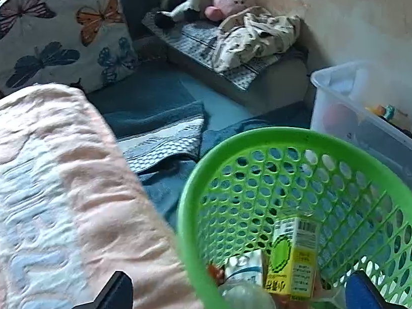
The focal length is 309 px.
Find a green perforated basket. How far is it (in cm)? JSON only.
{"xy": [397, 197], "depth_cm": 33.0}
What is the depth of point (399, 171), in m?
0.562
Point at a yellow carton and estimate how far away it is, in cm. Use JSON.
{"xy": [294, 258], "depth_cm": 35.8}
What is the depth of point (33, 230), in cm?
23.1
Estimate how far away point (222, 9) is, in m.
0.955
